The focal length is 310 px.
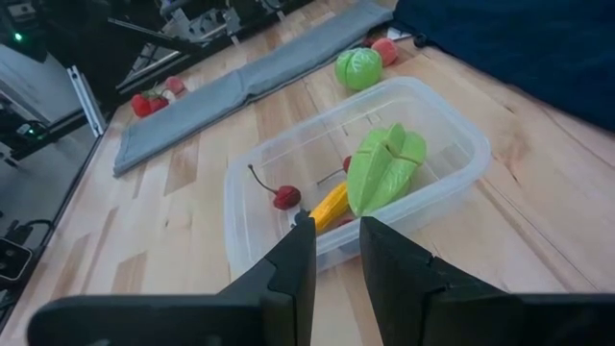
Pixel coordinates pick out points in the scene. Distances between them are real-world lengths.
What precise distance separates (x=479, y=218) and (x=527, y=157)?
0.062m

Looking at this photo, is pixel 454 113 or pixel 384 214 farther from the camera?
pixel 454 113

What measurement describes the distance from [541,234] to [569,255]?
0.017 metres

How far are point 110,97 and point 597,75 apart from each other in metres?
0.793

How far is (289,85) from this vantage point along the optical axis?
43.6cm

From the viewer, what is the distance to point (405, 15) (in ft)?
1.368

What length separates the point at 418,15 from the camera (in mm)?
404

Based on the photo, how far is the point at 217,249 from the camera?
281 mm

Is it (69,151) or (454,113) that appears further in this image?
(69,151)

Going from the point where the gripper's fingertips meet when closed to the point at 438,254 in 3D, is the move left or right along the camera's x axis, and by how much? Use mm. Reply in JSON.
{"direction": "right", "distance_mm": 73}

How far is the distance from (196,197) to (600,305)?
1.153ft

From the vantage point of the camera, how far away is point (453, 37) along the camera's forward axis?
0.348 meters

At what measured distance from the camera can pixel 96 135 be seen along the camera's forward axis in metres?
0.615

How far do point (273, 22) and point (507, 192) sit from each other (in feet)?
1.925

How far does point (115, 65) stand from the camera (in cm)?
66.6

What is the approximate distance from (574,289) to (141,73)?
80.6 centimetres

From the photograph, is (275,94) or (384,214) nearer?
(384,214)

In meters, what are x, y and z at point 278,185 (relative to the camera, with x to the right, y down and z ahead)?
(-0.027, 0.011, 0.284)

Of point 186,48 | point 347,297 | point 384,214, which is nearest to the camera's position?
point 384,214

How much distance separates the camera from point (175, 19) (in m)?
0.952

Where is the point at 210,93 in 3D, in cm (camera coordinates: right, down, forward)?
(-15.7, -12.8, 50.1)

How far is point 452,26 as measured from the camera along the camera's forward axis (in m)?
0.361

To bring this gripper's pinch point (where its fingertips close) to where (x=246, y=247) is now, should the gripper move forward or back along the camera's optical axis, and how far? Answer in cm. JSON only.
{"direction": "forward", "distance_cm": 9.5}

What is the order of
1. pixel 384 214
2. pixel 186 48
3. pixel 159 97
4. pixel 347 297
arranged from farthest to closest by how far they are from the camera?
pixel 186 48, pixel 159 97, pixel 347 297, pixel 384 214

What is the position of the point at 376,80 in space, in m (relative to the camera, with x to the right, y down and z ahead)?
(0.075, -0.103, 0.344)

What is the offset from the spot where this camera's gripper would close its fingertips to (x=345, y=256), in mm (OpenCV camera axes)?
(15, 40, 109)

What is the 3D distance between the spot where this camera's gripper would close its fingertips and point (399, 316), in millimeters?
41
